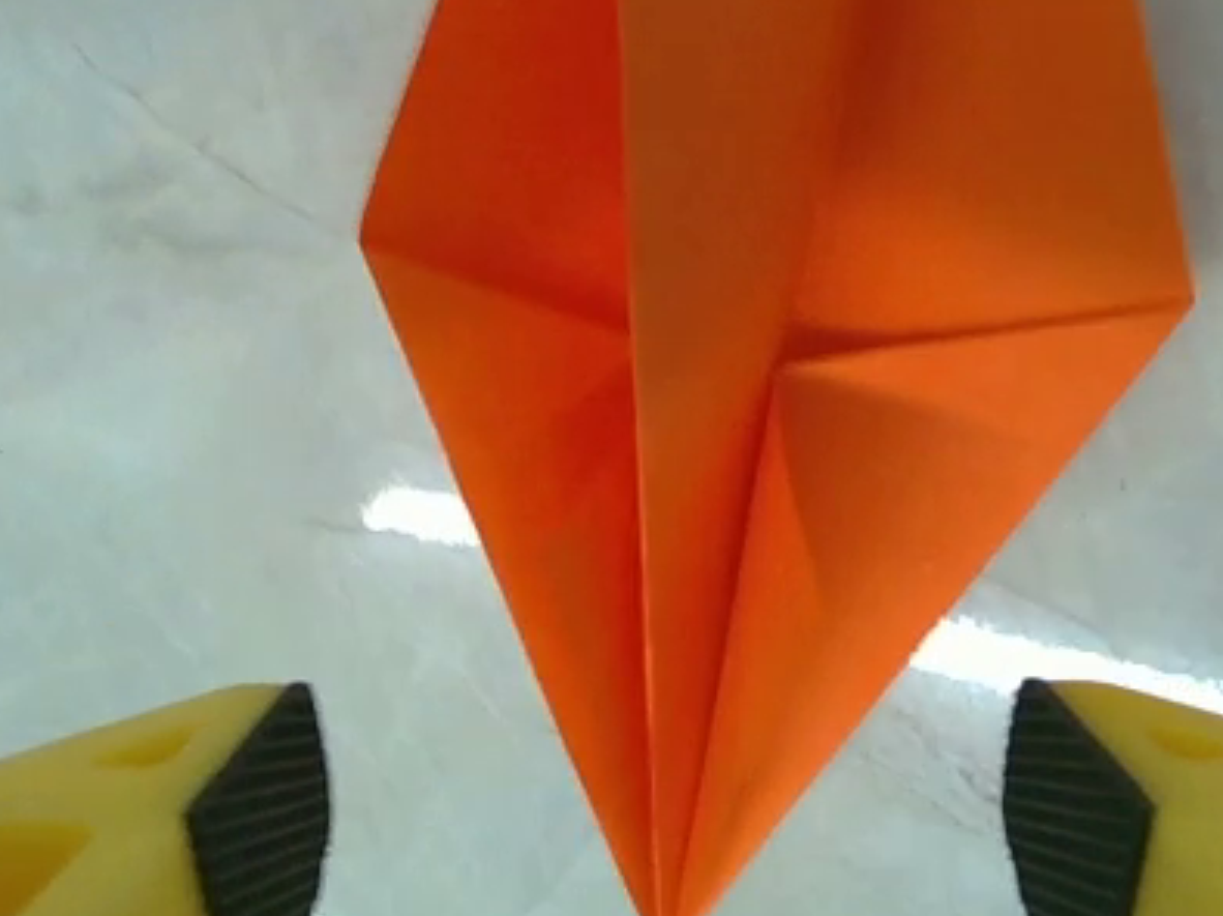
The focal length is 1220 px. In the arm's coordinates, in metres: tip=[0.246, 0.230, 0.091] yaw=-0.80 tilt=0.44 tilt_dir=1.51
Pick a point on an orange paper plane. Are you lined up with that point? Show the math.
Orange paper plane: pixel (774, 246)
Going straight down, the gripper lands at: (830, 473)
Gap right in the picture ≈ -0.006 m
Gap up in the picture ≈ 0.031 m
Picture right, in the arm's axes = (cos(yaw), sin(yaw)) = (cos(-0.80), sin(-0.80)) = (0.697, -0.717)
Picture up, in the arm's axes = (-sin(yaw), cos(yaw)) = (0.717, 0.697)
Move = gap right × picture right + gap up × picture up = -0.006 × (0.697, -0.717) + 0.031 × (0.717, 0.697) = (0.018, 0.026) m
New position = tip + move = (0.246, 0.230) + (0.018, 0.026) = (0.264, 0.256) m
Distance to move = √(0.018² + 0.026²) = 0.032 m
Lined up (within 0.02 m)? 0.032 ≥ 0.02, so no
